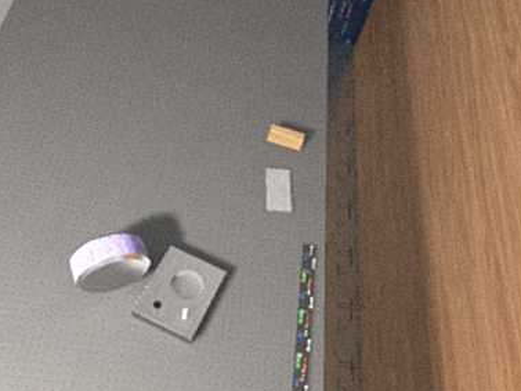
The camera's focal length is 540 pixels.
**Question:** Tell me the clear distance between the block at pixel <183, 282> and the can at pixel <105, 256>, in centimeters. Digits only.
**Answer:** 0.9

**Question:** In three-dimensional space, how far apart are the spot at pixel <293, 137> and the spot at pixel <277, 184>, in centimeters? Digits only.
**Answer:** 7.7

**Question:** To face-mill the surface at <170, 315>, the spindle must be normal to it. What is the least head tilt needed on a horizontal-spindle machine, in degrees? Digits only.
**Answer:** 90

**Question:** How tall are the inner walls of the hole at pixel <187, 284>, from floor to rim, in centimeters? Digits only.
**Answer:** 1.3

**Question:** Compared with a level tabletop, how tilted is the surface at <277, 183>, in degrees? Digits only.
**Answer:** 0

